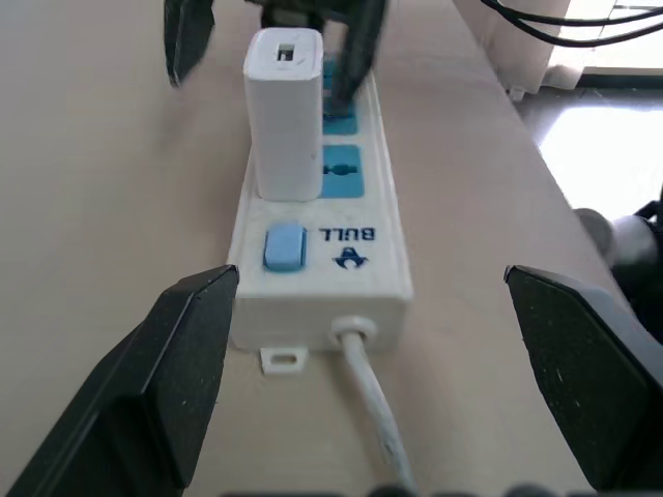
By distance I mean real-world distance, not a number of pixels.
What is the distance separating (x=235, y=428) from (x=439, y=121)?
7.89 inches

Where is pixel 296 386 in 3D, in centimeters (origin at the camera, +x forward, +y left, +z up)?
(13.7, 1.2, -4.6)

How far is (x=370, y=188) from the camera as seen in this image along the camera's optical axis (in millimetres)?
148

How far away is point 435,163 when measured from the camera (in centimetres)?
21.7

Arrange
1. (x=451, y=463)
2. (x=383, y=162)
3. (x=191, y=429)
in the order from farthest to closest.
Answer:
(x=383, y=162), (x=451, y=463), (x=191, y=429)

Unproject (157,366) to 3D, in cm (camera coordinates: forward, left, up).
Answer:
(6.1, 2.6, -1.8)

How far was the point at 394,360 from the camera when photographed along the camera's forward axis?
0.144 m

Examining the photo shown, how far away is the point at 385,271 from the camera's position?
0.406 feet

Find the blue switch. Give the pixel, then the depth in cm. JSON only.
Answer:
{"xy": [282, 246], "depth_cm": 12.5}

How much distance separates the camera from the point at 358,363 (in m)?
0.125

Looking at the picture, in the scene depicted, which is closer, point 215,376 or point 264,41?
point 215,376

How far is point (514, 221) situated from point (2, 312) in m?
0.214

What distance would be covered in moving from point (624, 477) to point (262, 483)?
90 mm

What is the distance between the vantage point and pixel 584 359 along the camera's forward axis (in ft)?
0.233

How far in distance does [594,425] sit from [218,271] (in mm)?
81

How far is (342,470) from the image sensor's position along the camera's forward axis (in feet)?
0.392

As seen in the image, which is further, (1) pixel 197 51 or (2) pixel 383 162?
(1) pixel 197 51

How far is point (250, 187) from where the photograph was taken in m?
0.148
